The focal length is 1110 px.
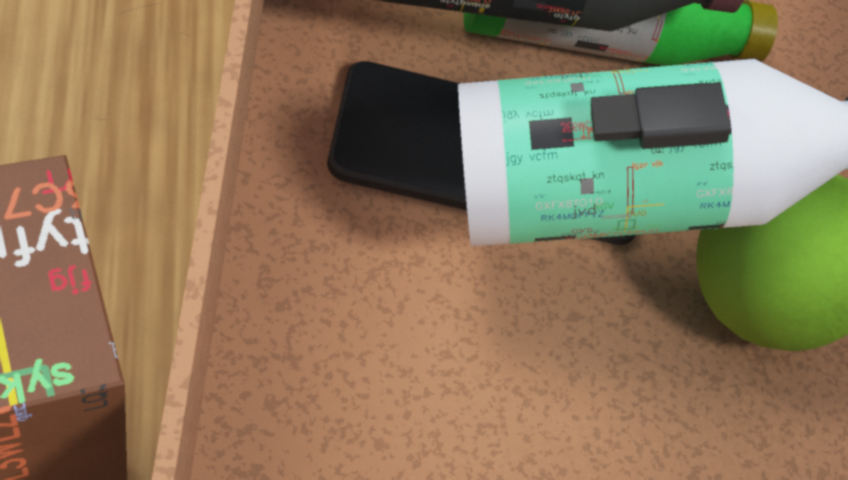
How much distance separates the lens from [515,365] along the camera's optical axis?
0.46 meters

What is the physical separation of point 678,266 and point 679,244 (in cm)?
1.3

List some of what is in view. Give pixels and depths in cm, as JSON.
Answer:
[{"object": "plug", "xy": [663, 116], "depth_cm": 38.4}]

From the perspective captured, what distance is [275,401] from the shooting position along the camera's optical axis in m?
0.43

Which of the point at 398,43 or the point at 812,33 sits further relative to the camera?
the point at 812,33

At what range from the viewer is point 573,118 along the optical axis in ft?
1.31

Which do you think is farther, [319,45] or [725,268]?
[319,45]

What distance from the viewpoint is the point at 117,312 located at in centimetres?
43.6

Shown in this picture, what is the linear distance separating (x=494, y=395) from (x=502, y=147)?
4.24 inches

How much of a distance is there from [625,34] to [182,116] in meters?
0.21

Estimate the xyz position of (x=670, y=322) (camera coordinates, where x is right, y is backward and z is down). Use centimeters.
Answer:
(10.8, -48.6, 3.6)

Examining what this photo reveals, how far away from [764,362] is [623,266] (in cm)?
7.4

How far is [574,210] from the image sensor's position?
0.41 meters

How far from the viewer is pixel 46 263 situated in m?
0.26

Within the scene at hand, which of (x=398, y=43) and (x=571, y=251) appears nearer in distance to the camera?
(x=571, y=251)

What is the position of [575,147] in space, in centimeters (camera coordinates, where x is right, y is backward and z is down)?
(5.4, -39.8, -3.3)

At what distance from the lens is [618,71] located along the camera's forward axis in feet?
1.37

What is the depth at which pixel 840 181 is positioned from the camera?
1.469 ft
